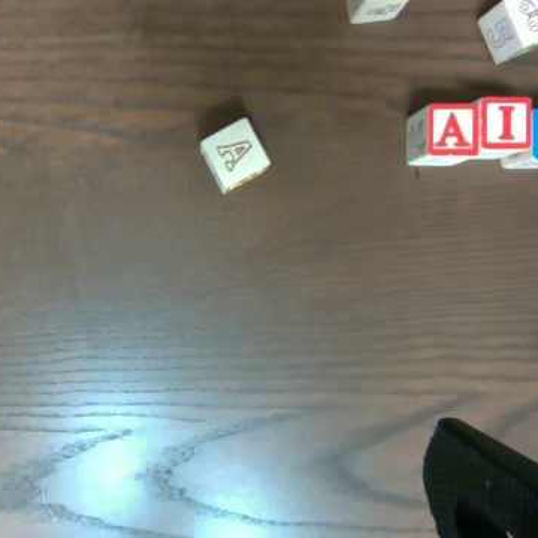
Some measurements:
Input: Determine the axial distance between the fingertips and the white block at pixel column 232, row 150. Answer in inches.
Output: 8.1 in
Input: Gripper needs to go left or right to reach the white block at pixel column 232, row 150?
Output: Right
